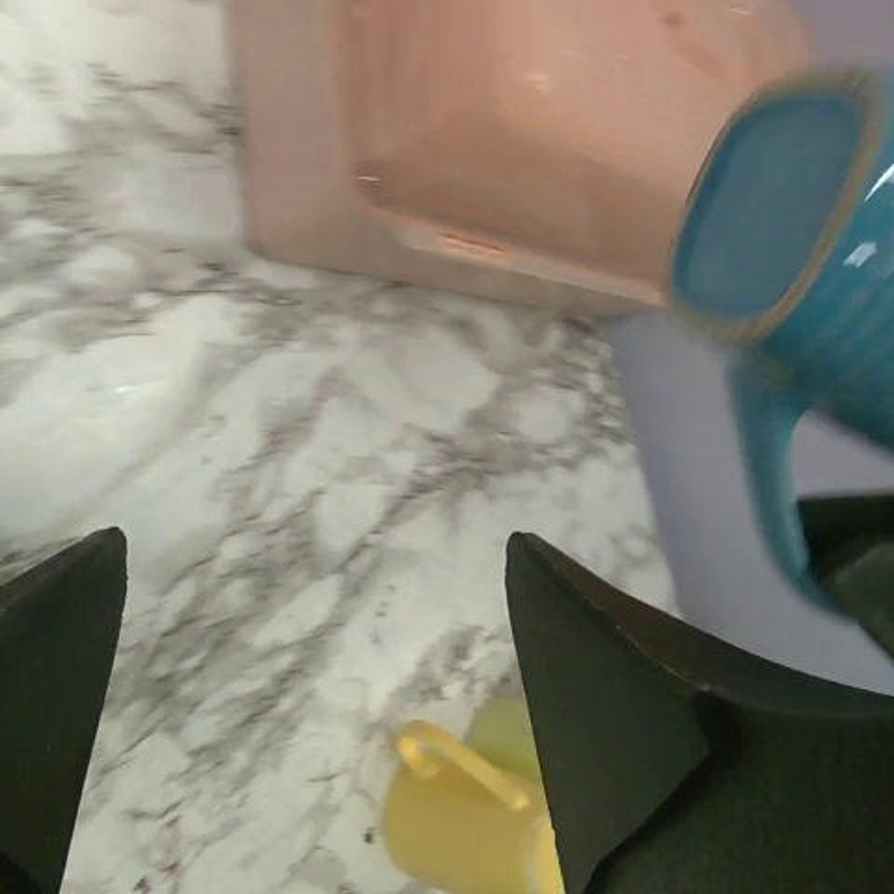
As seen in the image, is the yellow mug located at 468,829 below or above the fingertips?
Below.
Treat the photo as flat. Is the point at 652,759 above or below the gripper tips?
Below.
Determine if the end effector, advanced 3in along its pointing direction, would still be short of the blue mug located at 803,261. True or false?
False.
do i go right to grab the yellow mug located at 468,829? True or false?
True.
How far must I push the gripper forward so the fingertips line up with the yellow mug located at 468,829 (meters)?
0.024m.
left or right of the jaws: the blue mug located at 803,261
Right.
